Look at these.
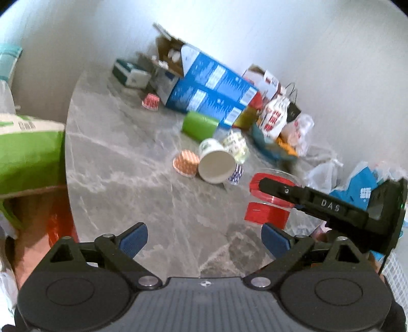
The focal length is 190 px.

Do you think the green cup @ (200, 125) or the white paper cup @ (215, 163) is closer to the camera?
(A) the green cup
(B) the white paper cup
B

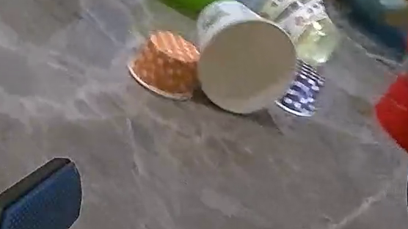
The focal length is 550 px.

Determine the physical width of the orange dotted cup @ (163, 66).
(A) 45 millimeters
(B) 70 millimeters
A

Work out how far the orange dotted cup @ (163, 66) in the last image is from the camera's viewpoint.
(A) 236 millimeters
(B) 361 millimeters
B

